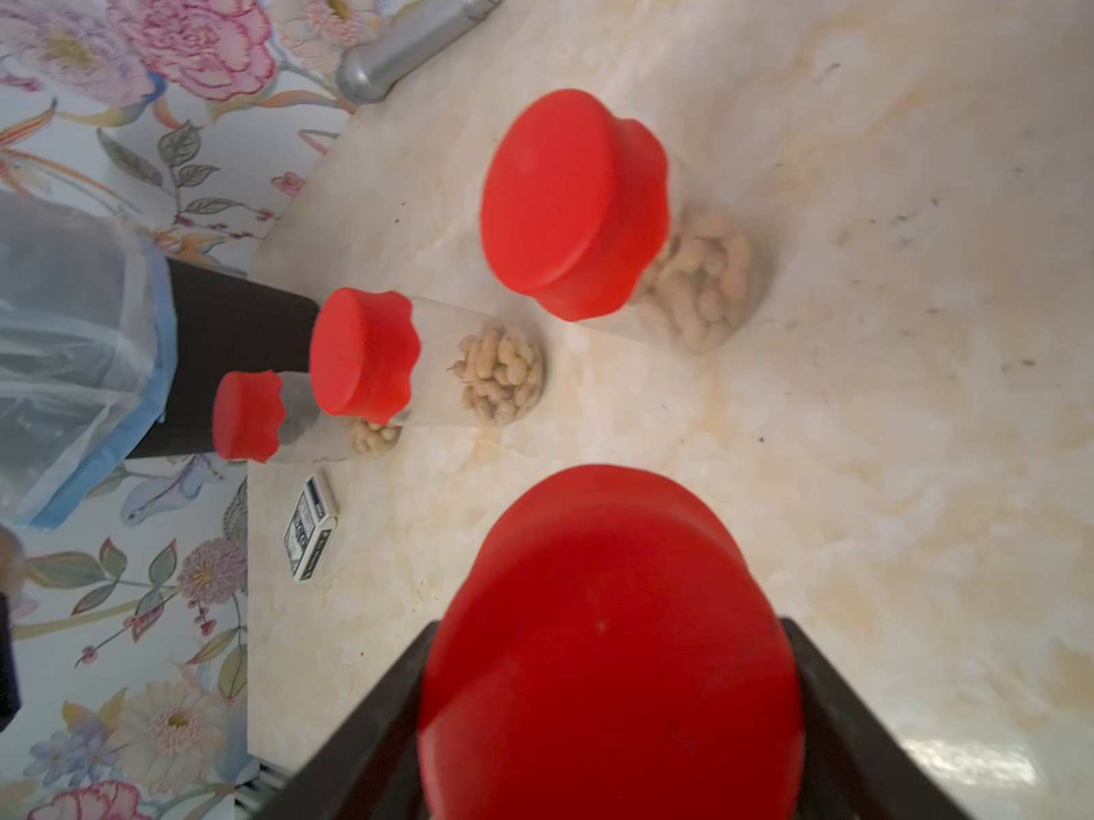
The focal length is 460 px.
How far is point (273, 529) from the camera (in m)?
0.63
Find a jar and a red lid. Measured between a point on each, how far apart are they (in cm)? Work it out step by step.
Jar: at (606, 234), depth ~ 14.3 cm
Red lid: at (575, 200), depth ~ 14.6 cm
Gap in the image plane ~ 1.5 cm
Depth gap = 14.6 - 14.3 = 0.3 cm
Straight-line distance = sqrt(gap in the image plane**2 + depth gap**2) = sqrt(1.5**2 + 0.3**2) = 1.5 cm
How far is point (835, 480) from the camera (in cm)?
21.1
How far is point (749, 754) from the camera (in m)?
0.07
